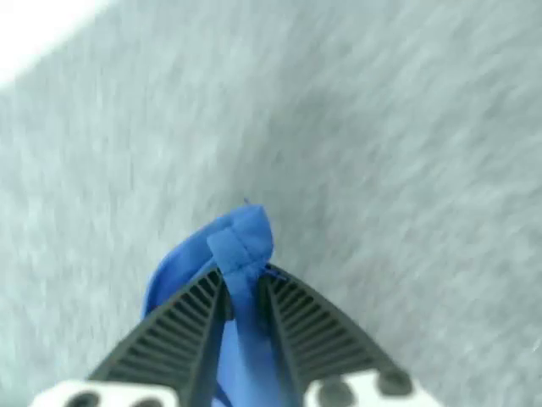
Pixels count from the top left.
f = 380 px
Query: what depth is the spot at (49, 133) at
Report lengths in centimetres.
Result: 32.3 centimetres.
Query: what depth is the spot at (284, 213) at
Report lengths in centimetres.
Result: 29.2 centimetres.
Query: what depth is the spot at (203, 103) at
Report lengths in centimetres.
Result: 31.1 centimetres.
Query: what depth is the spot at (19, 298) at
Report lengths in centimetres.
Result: 30.8 centimetres.
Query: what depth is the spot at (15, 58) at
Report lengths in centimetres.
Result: 33.1 centimetres.
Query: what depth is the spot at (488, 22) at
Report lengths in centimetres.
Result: 28.9 centimetres.
